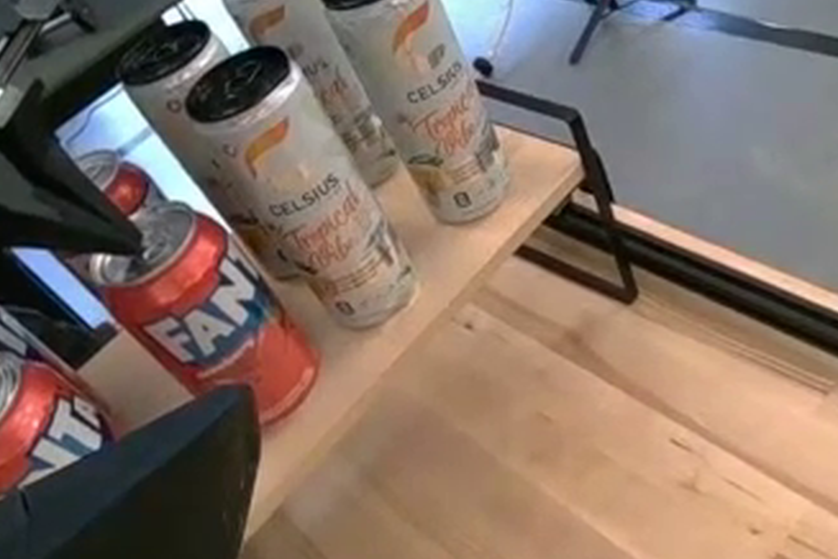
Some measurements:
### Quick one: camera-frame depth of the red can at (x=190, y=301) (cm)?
I'd estimate 37.5 centimeters.

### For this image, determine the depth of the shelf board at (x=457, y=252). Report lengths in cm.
I'd estimate 49.5 centimeters.

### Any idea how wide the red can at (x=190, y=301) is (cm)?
6.0 centimeters wide.

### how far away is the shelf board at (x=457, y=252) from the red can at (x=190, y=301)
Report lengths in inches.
Approximately 6.6 inches.

